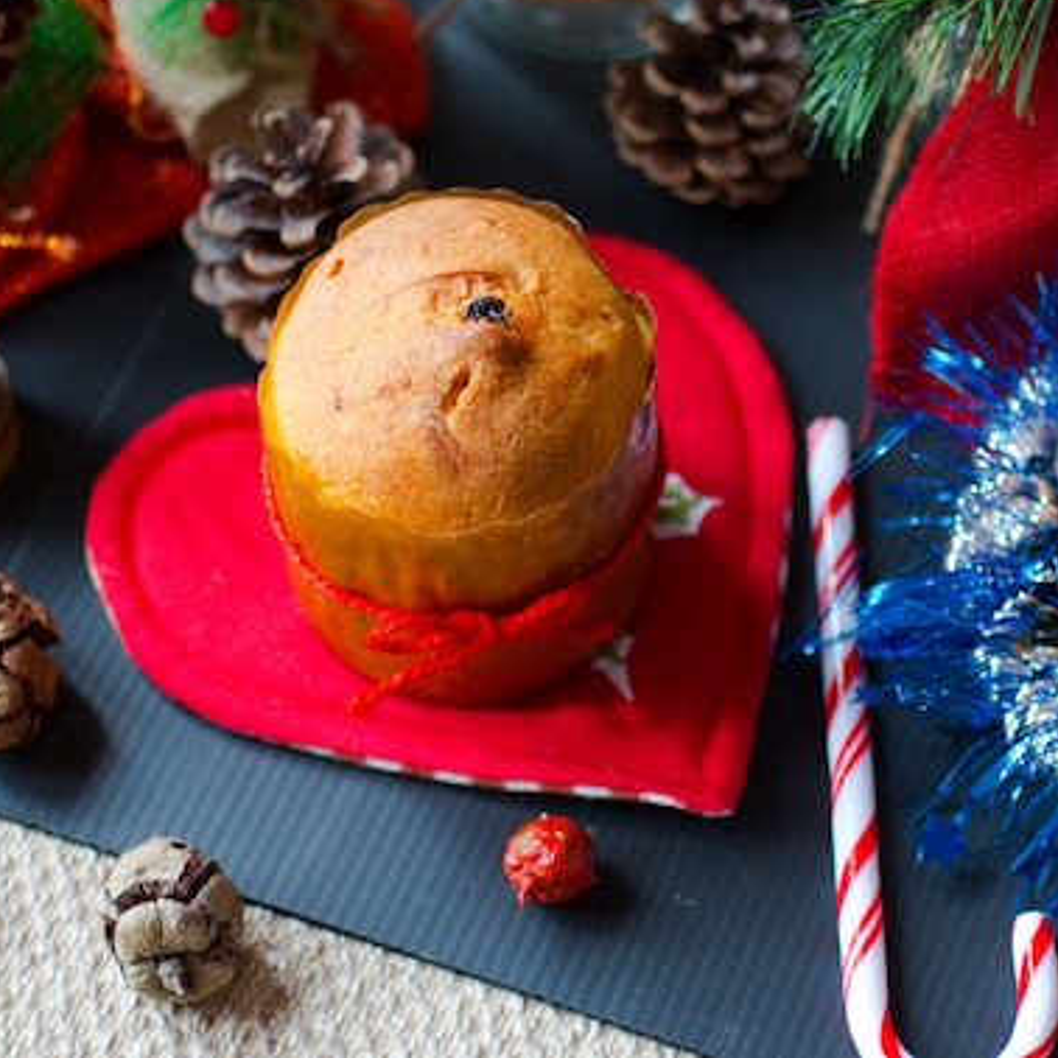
The pine cone located at x=286, y=208 sits 0.700 m from the camera.
Comparing the surface at x=614, y=149 and the red ribbon located at x=468, y=622, the smaller distance from the camera belongs to the red ribbon located at x=468, y=622.
When the mini panettone located at x=463, y=443 and the surface at x=146, y=292 are compared by distance to the camera, the closer is the mini panettone located at x=463, y=443.
